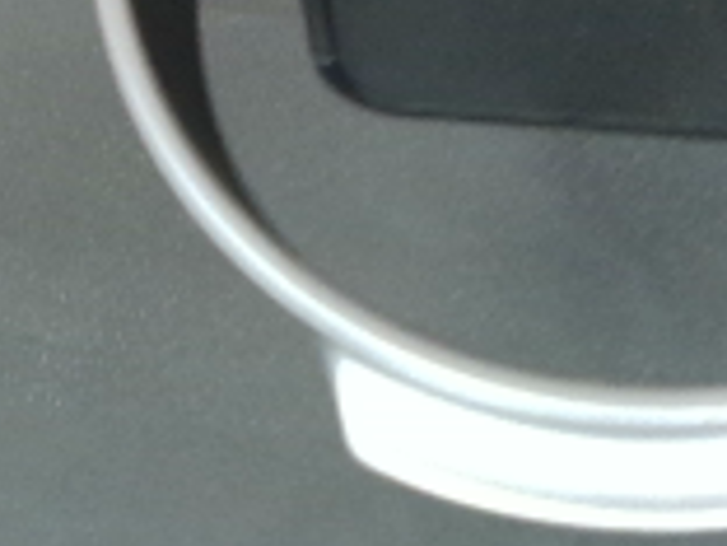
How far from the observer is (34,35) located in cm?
46.6

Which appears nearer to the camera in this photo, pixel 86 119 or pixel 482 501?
pixel 482 501

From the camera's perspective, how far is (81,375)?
0.408 m

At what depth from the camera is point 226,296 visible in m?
0.419

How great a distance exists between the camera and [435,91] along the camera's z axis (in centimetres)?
30.7

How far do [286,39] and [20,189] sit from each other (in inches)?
3.87

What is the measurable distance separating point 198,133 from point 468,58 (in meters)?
0.145

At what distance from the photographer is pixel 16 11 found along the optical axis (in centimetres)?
47.1

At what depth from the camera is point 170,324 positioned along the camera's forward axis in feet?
1.366

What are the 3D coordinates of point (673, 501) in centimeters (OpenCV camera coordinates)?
(3.2, 2.4, 14.8)

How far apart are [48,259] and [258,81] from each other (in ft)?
0.292

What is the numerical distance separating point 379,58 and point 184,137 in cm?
15.4

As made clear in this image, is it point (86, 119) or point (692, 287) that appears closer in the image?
point (692, 287)

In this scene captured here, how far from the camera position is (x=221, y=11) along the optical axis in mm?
475

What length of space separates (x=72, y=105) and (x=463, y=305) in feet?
0.477

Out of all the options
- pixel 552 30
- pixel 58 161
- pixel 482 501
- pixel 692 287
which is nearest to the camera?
pixel 482 501

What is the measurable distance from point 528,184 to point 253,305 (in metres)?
0.087

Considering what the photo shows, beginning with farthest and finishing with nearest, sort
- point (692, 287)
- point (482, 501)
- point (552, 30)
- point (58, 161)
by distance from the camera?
point (58, 161) → point (692, 287) → point (552, 30) → point (482, 501)

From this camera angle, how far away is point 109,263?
427 mm

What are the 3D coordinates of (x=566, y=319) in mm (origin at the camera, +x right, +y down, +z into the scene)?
(56, 13, 395)

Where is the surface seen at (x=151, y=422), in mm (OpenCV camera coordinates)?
(-60, 42, 400)

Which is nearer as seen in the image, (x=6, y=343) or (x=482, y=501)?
(x=482, y=501)

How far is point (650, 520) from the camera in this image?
150 mm
